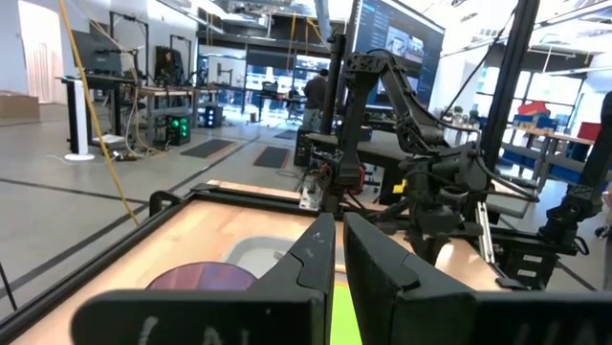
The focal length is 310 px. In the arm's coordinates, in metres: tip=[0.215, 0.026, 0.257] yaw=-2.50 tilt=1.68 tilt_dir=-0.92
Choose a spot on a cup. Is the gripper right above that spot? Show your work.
Cup: pixel (202, 278)
Spot straight below the gripper: below the image
Error right in the image ≈ -0.092 m
Error up in the image ≈ 0.141 m
Image right, in the arm's axes = (cos(yaw), sin(yaw)) = (cos(-2.50), sin(-2.50)) = (-0.801, -0.598)
Image up, in the arm's axes = (-sin(yaw), cos(yaw)) = (0.598, -0.801)
Move = error right * image right + error up * image up = -0.092 * (-0.801, -0.598) + 0.141 * (0.598, -0.801) = (0.158, -0.058) m
Target = tip + move = (0.215, 0.026) + (0.158, -0.058) = (0.373, -0.032) m
Length of the move = sqrt(0.158^2 + (-0.058)^2) = 0.168 m
Lined up (within 0.02 m)? 0.168 >= 0.02, so no
